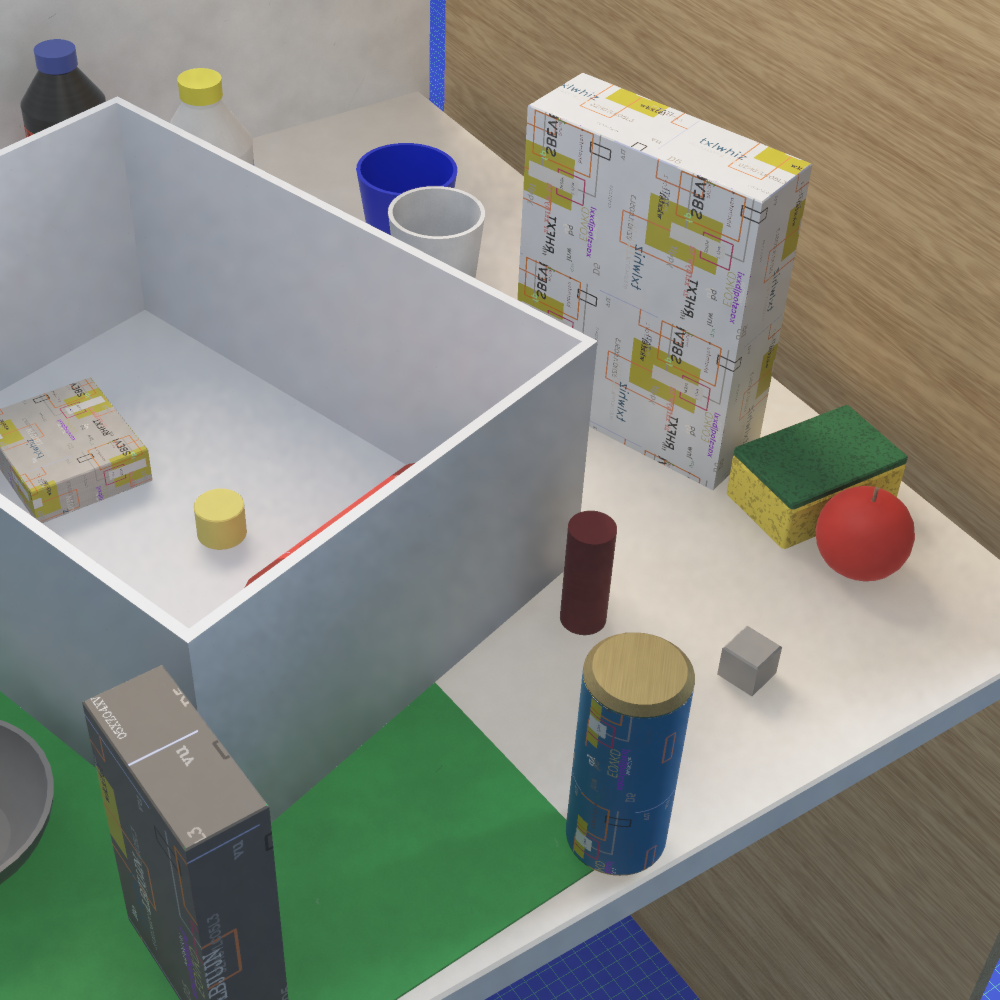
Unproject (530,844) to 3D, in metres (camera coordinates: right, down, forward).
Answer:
(0.016, 0.180, 0.834)

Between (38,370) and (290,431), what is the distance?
0.621 ft

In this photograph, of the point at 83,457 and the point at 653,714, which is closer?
the point at 653,714

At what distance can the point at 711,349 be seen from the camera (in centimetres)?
98.2

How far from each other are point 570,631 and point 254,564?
198mm

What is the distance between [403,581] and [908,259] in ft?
1.41

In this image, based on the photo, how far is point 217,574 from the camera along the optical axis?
0.97 metres

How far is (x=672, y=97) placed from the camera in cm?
119.1

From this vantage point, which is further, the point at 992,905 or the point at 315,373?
the point at 992,905

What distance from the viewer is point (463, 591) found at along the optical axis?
89.0 cm

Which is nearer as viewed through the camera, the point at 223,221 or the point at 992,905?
the point at 223,221

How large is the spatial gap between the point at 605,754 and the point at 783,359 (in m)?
0.52

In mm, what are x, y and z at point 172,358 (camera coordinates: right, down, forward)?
(-231, -100, 1123)

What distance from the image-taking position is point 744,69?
43.73 inches

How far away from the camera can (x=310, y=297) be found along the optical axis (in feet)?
3.35

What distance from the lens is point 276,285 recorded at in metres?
1.04

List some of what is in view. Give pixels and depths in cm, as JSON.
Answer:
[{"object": "cylinder", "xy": [220, 519], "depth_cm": 96.8}, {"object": "box", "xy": [69, 450], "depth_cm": 100.5}]

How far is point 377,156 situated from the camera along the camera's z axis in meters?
1.19
